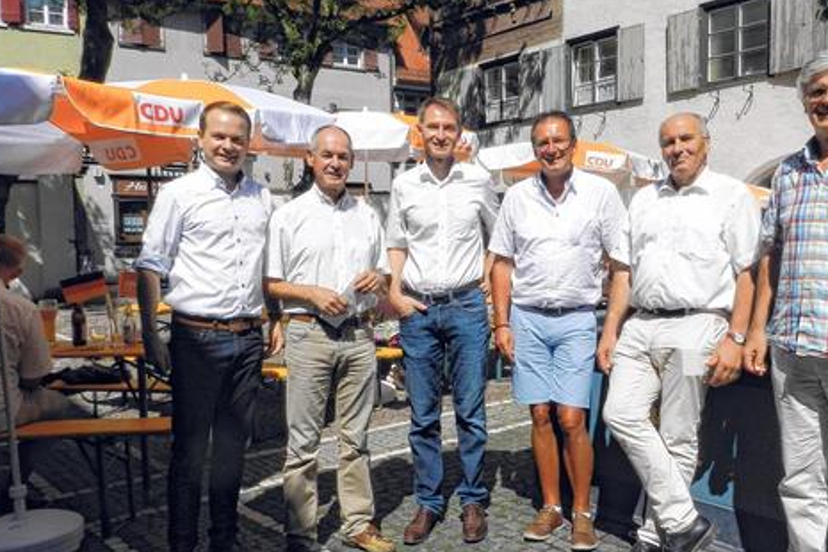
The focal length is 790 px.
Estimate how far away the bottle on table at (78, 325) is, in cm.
648.0
